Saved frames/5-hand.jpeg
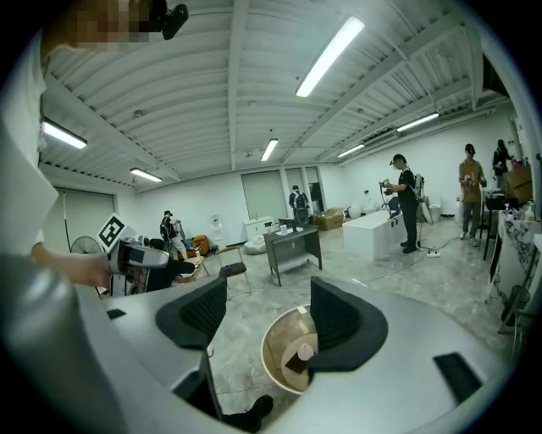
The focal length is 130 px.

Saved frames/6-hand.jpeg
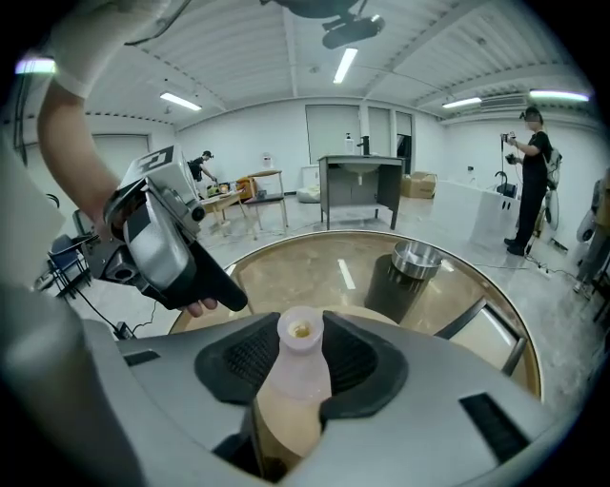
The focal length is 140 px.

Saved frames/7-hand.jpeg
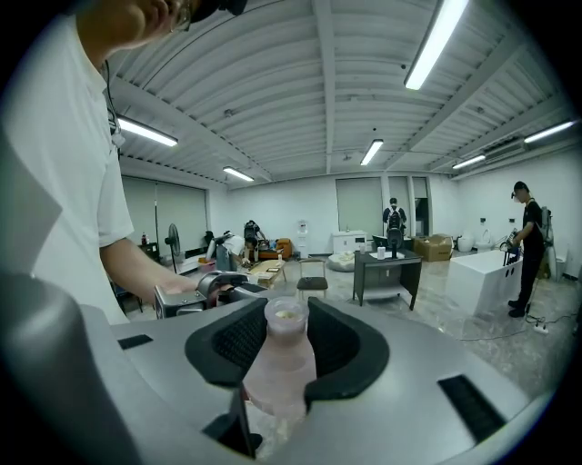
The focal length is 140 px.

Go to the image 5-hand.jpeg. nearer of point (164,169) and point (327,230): Point (164,169).
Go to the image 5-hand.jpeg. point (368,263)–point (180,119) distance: 13 feet.
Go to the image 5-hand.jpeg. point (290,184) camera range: 18 feet.
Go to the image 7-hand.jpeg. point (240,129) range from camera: 7 feet.
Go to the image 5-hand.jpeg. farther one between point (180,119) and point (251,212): Point (251,212).
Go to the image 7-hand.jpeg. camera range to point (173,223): 10 feet.
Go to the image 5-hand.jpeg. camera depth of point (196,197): 14 feet.
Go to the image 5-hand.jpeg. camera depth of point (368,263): 6 feet.
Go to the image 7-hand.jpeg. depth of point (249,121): 6 feet.
